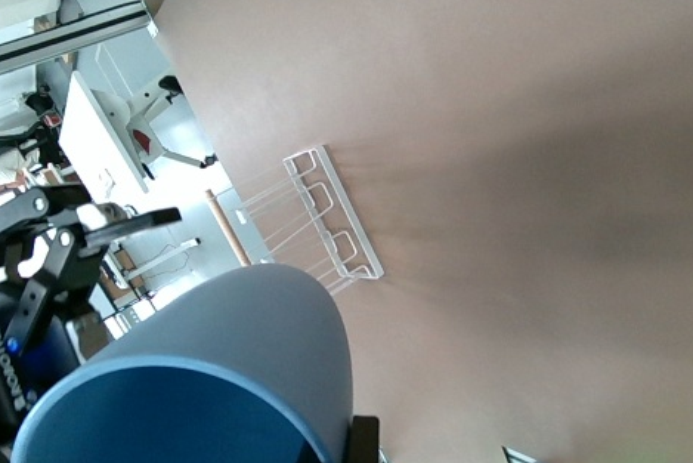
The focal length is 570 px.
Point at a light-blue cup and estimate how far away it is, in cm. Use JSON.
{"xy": [207, 401], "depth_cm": 19.9}
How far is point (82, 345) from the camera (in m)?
0.33
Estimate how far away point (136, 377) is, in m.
0.17
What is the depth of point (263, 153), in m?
1.03
